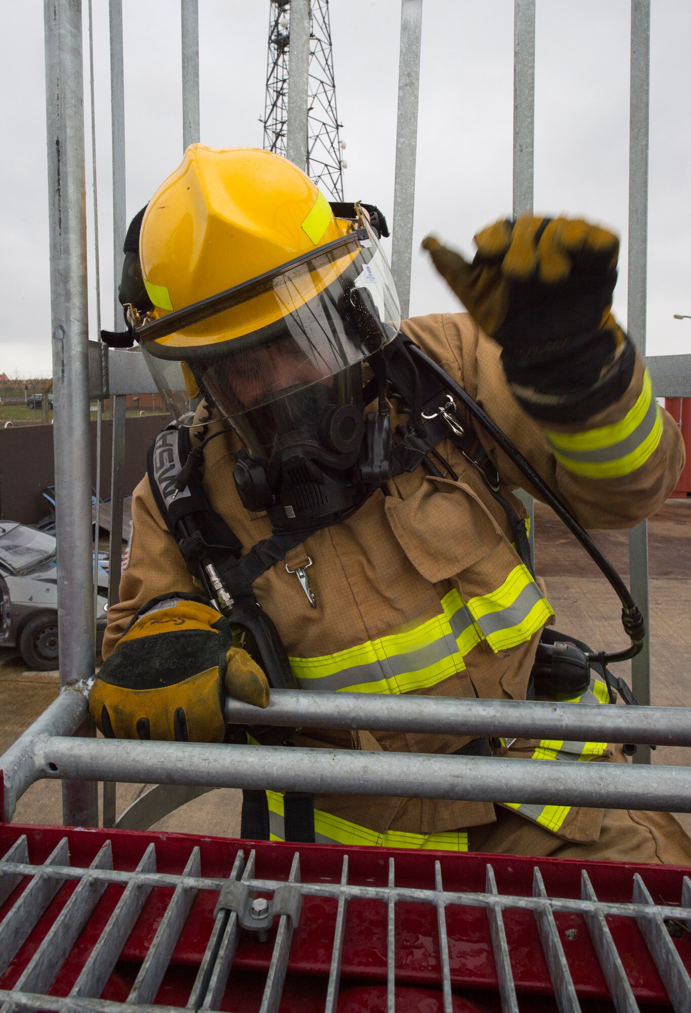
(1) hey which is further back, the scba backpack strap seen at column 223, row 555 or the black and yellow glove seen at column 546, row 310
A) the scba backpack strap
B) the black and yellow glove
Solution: A
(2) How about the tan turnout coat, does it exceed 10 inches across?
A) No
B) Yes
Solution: B
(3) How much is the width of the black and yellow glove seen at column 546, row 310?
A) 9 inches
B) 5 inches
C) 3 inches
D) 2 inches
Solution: B
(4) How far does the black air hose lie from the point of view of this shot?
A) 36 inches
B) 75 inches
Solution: A
